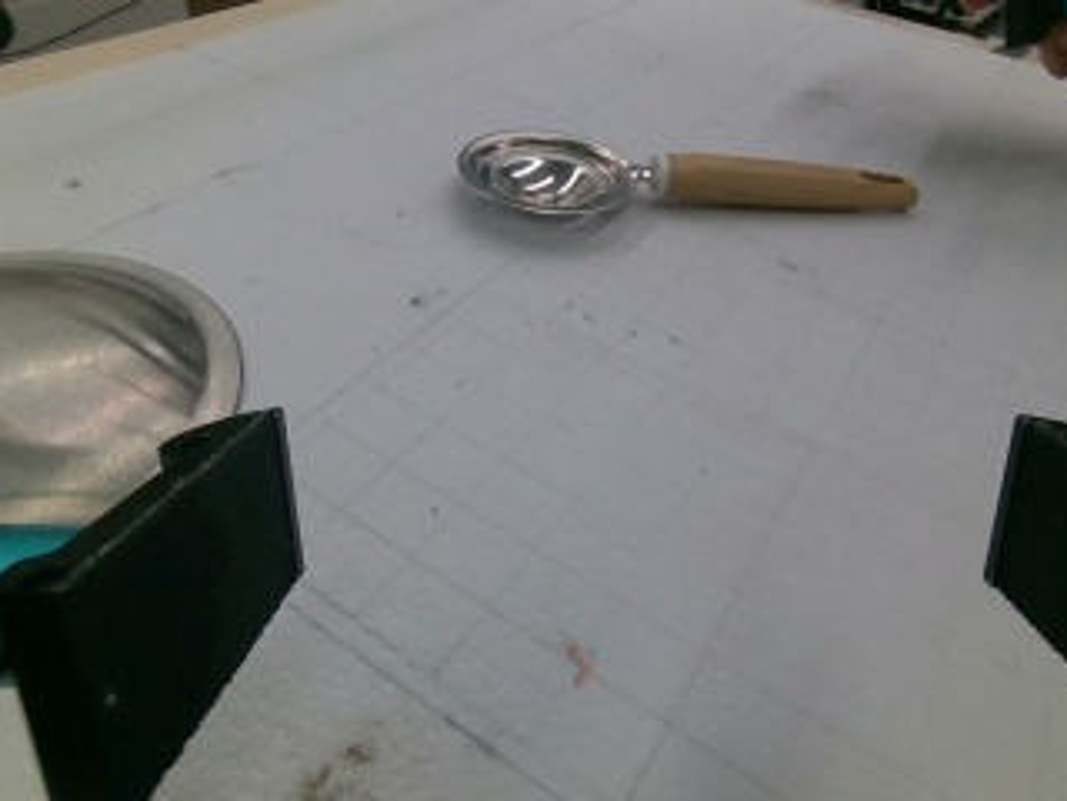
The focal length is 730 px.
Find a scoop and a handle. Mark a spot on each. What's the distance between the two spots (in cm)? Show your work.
Scoop: pixel (548, 175), depth ~ 30.8 cm
Handle: pixel (708, 178), depth ~ 30.6 cm
Difference across the image ~ 6.8 cm
Depth difference = 30.8 - 30.6 = 0.2 cm
Total distance = sqrt(difference across the image**2 + depth difference**2) = sqrt(6.8**2 + 0.2**2) = 6.8 cm
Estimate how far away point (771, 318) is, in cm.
26.4
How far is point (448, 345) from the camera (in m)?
0.235
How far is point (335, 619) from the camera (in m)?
0.165
